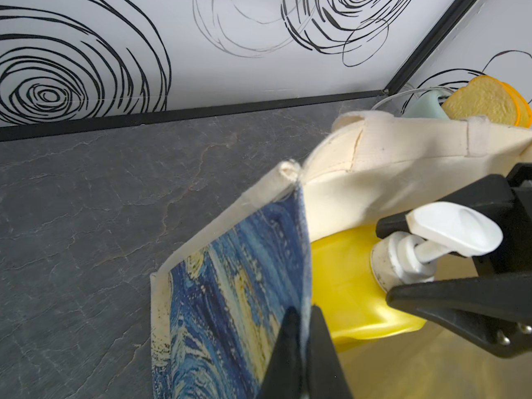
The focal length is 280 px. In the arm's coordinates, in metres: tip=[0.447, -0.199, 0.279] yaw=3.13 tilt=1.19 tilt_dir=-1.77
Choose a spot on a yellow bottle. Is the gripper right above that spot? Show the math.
Yellow bottle: pixel (340, 285)
Going straight down, the gripper lands at: (191, 369)
Error right in the image ≈ 0.052 m
Error up in the image ≈ 0.030 m
Image right, in the arm's axes = (cos(yaw), sin(yaw)) = (cos(3.13), sin(3.13)) = (-1.000, 0.012)
Image up, in the arm's axes = (-sin(yaw), cos(yaw)) = (-0.012, -1.000)
Move = error right * image right + error up * image up = 0.052 * (-1.000, 0.012) + 0.030 * (-0.012, -1.000) = (-0.052, -0.029) m
Target = tip + move = (0.447, -0.199) + (-0.052, -0.029) = (0.395, -0.228) m
Length of the move = sqrt((-0.052)^2 + (-0.029)^2) = 0.060 m
Lined up (within 0.02 m)? 0.060 >= 0.02, so no
